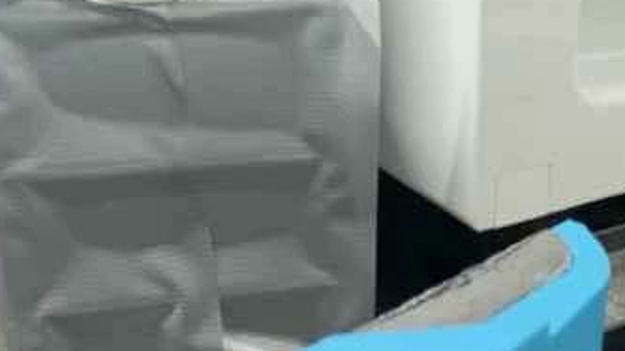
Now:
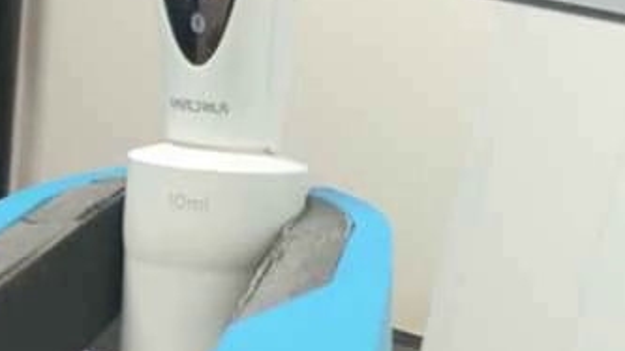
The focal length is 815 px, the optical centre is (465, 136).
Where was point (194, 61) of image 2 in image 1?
out of view
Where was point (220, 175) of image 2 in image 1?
out of view
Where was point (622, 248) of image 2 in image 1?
out of view
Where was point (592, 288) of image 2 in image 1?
out of view
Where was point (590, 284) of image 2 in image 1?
out of view
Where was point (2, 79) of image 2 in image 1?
out of view
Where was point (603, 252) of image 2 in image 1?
out of view
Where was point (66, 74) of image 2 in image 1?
out of view
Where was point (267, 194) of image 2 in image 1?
out of view
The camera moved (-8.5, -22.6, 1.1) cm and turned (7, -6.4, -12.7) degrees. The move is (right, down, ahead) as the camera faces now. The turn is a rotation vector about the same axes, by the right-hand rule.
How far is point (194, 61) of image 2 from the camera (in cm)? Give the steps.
Same point in image 1: out of view, so can't triangulate
Depth ≈ 11.9 cm
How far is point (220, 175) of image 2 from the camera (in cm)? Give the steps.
Same point in image 1: out of view, so can't triangulate
Depth ≈ 11.4 cm
